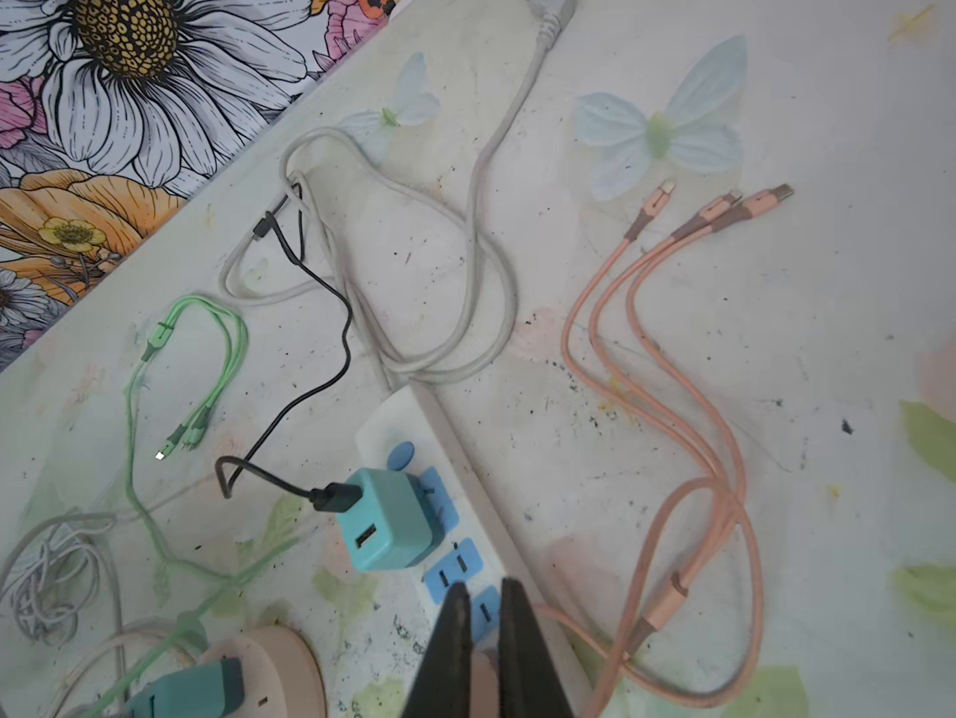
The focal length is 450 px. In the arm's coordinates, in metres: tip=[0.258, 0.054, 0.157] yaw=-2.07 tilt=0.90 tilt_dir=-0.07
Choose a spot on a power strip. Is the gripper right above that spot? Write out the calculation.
Power strip: at (404, 438)
Going straight down, the gripper lands at: (620, 550)
Offset right in the picture ≈ -0.114 m
Offset up in the picture ≈ 0.055 m
Picture right, in the arm's axes = (cos(yaw), sin(yaw)) = (cos(-2.07), sin(-2.07)) = (-0.479, -0.878)
Picture up, in the arm's axes = (-sin(yaw), cos(yaw)) = (0.878, -0.479)
Move = offset right × picture right + offset up × picture up = -0.114 × (-0.479, -0.878) + 0.055 × (0.878, -0.479) = (0.103, 0.074) m
Goal = tip + move = (0.258, 0.054) + (0.103, 0.074) = (0.361, 0.128) m
Distance to move = √(0.103² + 0.074²) = 0.127 m
Lined up (within 0.02 m)? 0.127 ≥ 0.02, so no
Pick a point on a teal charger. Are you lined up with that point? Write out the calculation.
Teal charger: at (391, 530)
Going straight down, the gripper lands at: (620, 550)
Offset right in the picture ≈ -0.086 m
Offset up in the picture ≈ 0.010 m
Picture right, in the arm's axes = (cos(yaw), sin(yaw)) = (cos(-2.07), sin(-2.07)) = (-0.479, -0.878)
Picture up, in the arm's axes = (-sin(yaw), cos(yaw)) = (0.878, -0.479)
Move = offset right × picture right + offset up × picture up = -0.086 × (-0.479, -0.878) + 0.010 × (0.878, -0.479) = (0.050, 0.071) m
Goal = tip + move = (0.258, 0.054) + (0.050, 0.071) = (0.308, 0.125) m
Distance to move = √(0.050² + 0.071²) = 0.087 m
Lined up (within 0.02 m)? 0.087 ≥ 0.02, so no
